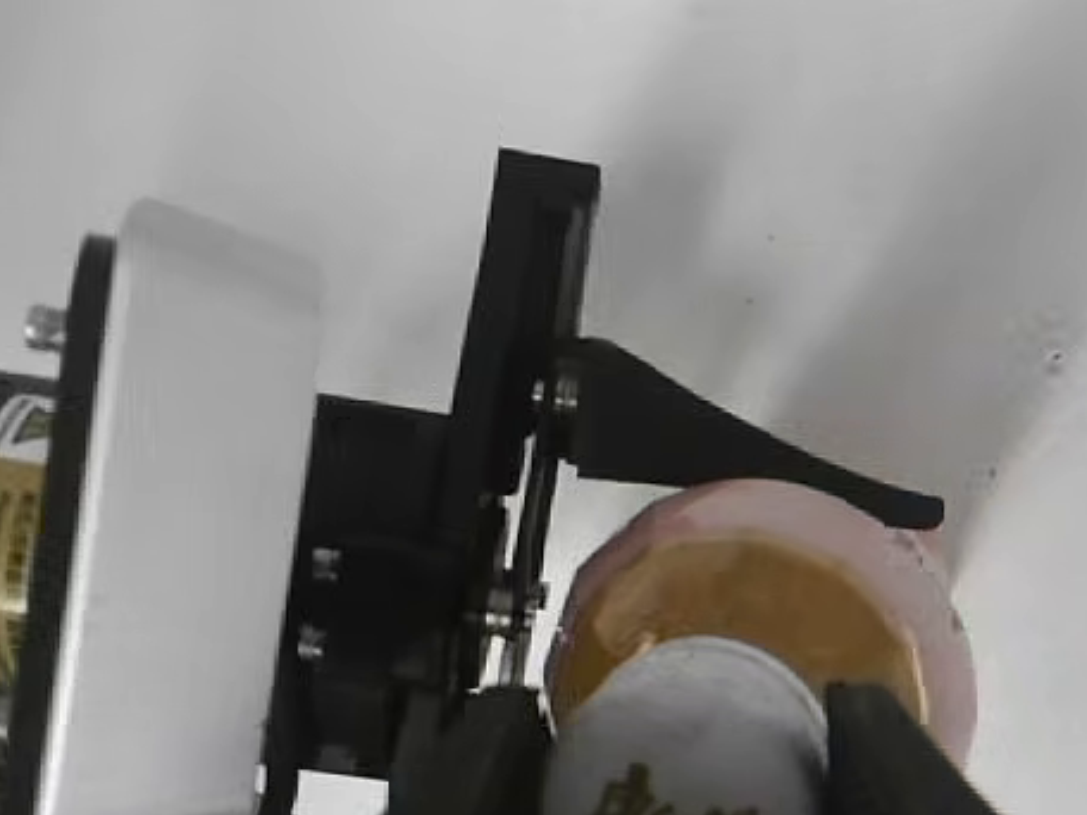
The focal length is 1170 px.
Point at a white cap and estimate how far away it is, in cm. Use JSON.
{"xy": [685, 773], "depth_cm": 9.6}
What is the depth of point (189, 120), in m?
0.323
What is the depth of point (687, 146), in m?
0.302
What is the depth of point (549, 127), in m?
0.306
